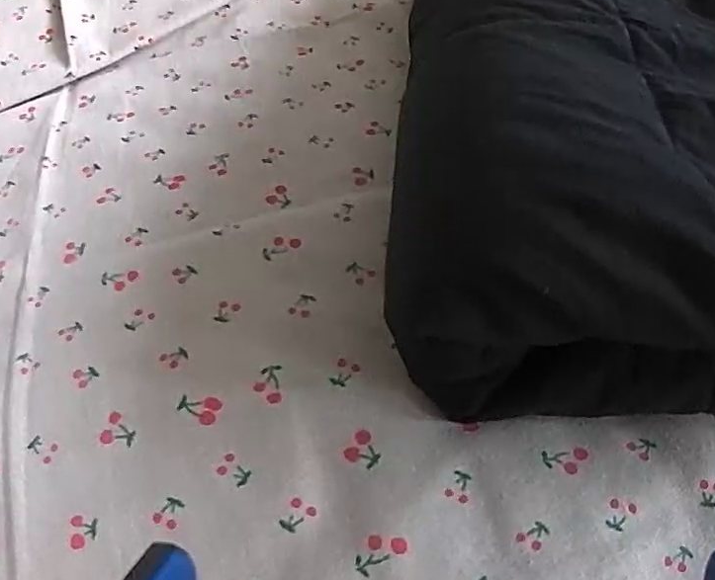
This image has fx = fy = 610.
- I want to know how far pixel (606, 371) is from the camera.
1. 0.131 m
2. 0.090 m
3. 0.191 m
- 3
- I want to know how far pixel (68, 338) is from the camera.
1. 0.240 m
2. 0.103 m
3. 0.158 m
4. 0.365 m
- 1
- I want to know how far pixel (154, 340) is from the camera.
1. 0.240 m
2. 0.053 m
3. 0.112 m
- 1
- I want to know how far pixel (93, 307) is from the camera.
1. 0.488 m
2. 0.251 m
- 2
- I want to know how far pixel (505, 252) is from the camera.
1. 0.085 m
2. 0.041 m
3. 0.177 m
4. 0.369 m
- 3
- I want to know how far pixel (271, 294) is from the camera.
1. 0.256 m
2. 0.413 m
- 1
